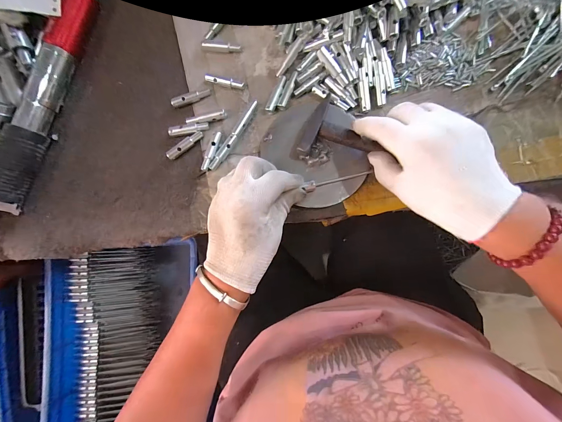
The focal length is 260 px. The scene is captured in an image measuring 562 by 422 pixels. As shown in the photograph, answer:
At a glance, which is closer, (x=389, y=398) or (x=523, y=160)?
(x=389, y=398)

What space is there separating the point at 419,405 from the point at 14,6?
59.1 cm

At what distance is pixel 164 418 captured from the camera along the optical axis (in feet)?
0.810

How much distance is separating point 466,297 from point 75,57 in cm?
68.6

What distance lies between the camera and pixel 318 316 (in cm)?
35.5

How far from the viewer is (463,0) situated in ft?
1.046

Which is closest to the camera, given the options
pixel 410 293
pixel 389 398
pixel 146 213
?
pixel 389 398

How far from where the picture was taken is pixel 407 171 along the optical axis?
0.242 metres

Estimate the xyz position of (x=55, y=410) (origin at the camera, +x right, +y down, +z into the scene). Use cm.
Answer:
(-42.0, 37.2, 48.3)

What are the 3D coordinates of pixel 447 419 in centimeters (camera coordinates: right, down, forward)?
(11.4, 14.3, 17.8)

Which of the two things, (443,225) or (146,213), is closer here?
(443,225)

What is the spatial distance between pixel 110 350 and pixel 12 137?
0.439 m

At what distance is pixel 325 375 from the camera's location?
234 millimetres

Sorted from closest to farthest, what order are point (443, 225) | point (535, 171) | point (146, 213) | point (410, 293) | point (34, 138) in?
point (443, 225) → point (535, 171) → point (34, 138) → point (410, 293) → point (146, 213)

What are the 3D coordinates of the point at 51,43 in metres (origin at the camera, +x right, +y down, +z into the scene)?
(-0.292, -0.213, 0.330)

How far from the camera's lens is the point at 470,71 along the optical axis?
316 mm

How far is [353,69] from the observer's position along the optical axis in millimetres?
312

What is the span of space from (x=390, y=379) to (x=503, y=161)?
0.918 feet

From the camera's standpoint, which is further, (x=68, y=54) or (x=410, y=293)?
(x=410, y=293)

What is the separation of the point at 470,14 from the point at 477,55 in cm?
5.3

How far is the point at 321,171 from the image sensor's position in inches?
11.88

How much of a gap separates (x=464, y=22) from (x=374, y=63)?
0.416 feet

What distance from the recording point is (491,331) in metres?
0.926
